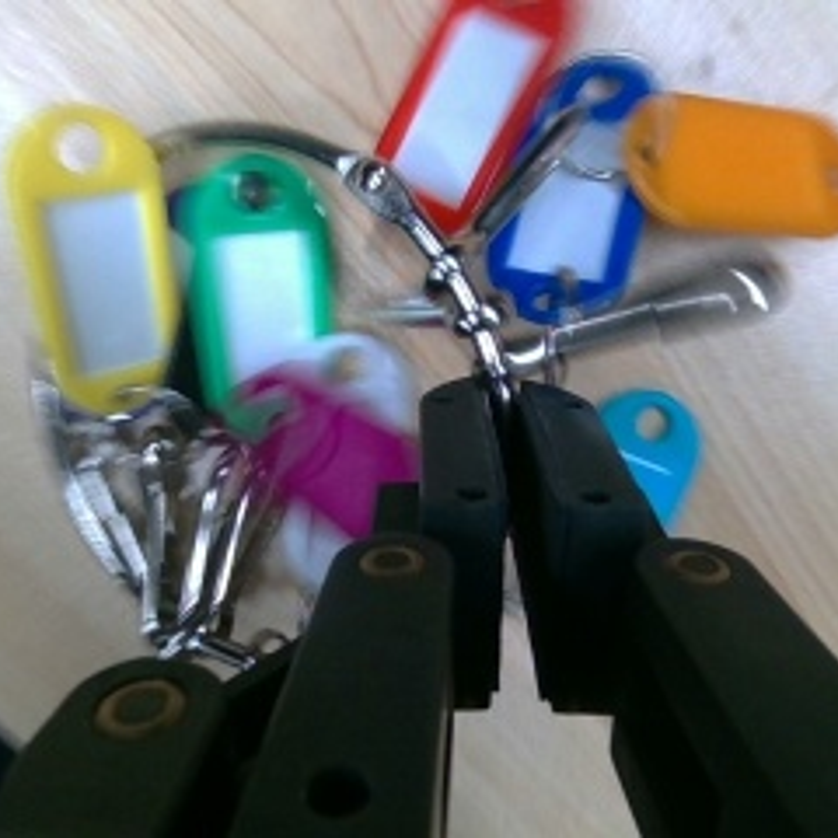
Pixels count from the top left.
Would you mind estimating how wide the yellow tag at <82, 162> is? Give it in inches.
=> Probably around 0.8 in.
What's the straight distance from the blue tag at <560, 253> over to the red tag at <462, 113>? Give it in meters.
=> It's about 0.028 m.
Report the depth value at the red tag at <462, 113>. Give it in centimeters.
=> 12.2 cm, roughly.
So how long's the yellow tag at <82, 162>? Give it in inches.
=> About 1.8 in.
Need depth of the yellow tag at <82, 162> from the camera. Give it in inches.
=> Looks like 4.4 in.
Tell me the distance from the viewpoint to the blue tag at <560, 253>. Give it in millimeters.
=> The blue tag at <560, 253> sits about 129 mm away.
